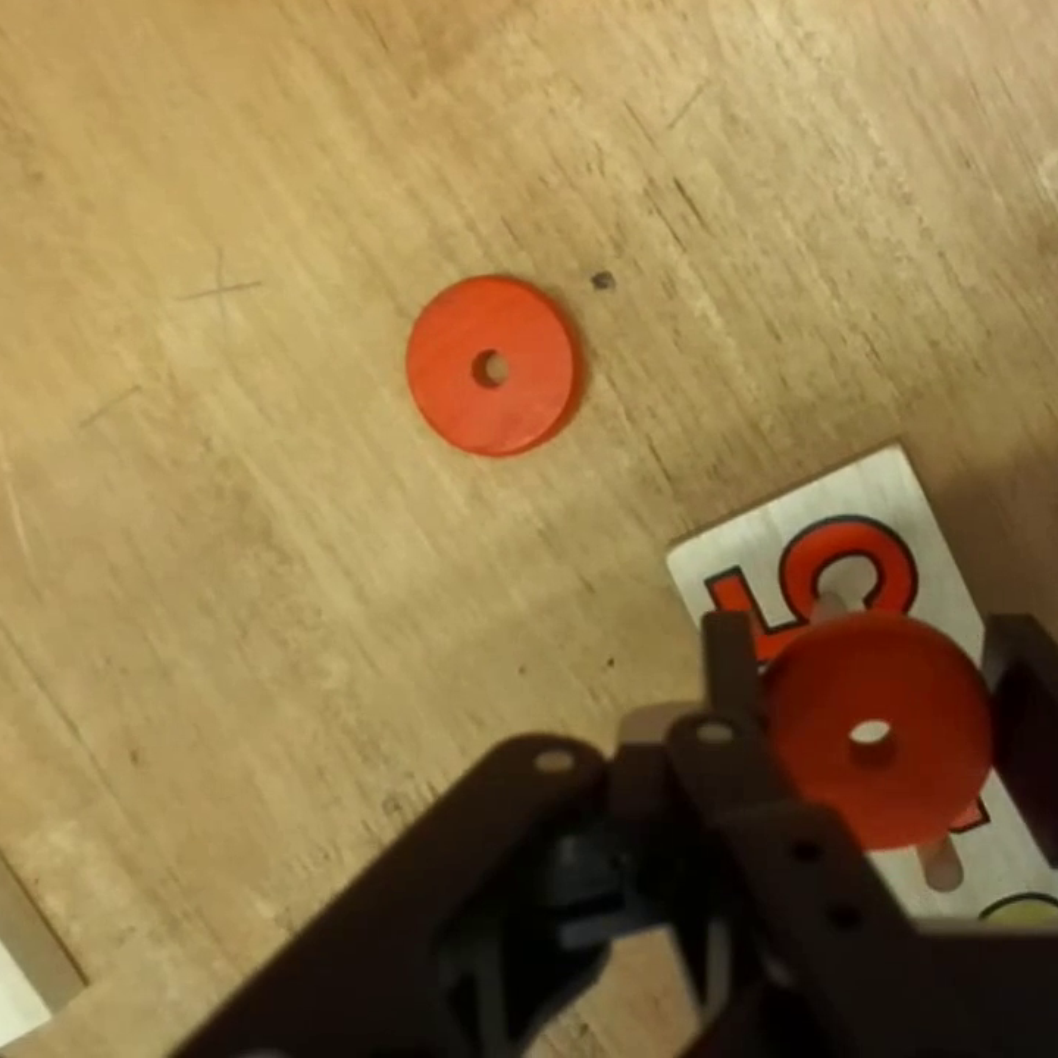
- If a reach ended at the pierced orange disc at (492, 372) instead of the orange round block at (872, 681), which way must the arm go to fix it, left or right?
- Right
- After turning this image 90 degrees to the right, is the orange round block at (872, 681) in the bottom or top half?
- Bottom
